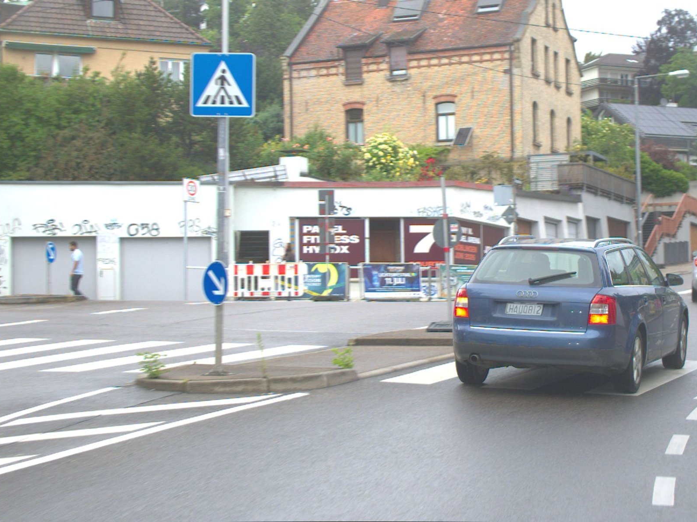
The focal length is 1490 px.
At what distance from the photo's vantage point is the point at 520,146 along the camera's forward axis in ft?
225

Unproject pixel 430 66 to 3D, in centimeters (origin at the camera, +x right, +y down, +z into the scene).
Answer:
(387, -910, 7028)

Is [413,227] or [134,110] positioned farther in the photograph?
[134,110]

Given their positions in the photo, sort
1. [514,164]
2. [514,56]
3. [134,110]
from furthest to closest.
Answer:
[514,56] → [514,164] → [134,110]

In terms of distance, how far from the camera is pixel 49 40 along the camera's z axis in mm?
60496

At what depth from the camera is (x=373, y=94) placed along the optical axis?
2813 inches

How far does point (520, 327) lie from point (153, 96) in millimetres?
35634

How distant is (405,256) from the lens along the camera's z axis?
45.0 meters

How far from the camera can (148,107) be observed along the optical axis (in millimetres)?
47035

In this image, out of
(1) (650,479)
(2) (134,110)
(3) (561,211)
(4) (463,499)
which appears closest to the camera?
(4) (463,499)

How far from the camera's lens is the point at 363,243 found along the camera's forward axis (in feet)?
144

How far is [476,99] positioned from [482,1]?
6787mm

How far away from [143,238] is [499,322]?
98.4 ft

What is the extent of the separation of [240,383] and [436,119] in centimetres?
5748

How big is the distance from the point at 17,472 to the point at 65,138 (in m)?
39.1

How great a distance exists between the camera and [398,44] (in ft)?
235

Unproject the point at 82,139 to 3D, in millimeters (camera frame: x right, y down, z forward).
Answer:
(-8447, -3842, 47421)

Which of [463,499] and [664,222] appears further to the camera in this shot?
[664,222]

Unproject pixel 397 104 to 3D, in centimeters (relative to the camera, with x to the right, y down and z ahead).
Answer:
(234, -739, 7096)

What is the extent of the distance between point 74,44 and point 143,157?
16.4 m

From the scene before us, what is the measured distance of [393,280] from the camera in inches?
1513

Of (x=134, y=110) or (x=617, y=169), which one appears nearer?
(x=134, y=110)

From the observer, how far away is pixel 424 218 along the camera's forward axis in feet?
145
